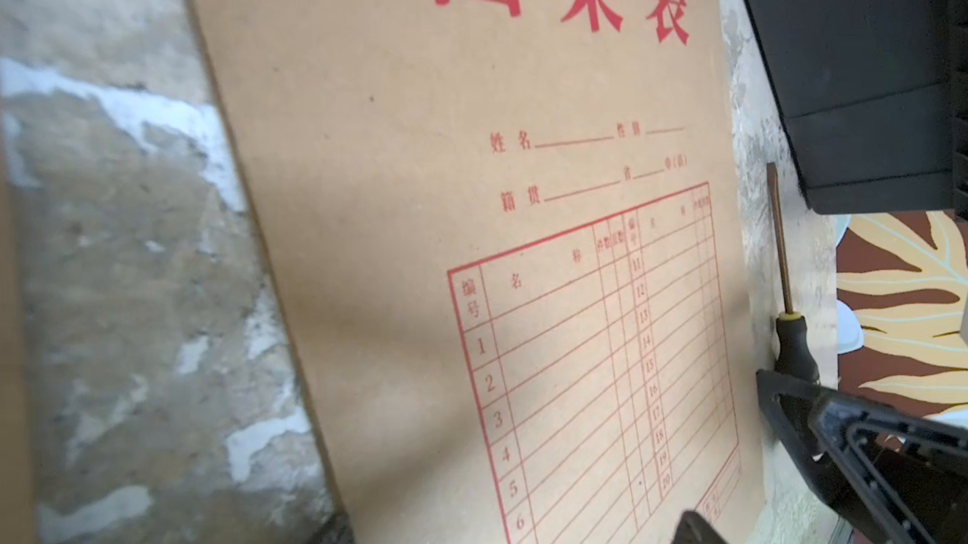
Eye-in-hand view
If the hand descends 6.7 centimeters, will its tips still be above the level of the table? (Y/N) N
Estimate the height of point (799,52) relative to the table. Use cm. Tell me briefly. Its height is 2.2 centimeters.
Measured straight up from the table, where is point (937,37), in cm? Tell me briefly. Its height is 8.5 centimeters.
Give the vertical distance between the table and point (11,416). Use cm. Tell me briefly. Its height is 0.0 centimeters.
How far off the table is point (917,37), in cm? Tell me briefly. It's 7.7 centimeters up.
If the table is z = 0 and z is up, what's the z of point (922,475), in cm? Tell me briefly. Its height is 8.4 centimeters.
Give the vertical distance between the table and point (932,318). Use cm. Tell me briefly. It's 7.1 centimeters up.
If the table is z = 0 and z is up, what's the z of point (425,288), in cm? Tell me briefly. It's 0.0 centimeters up.
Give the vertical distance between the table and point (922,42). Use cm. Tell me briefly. Its height is 7.9 centimeters.
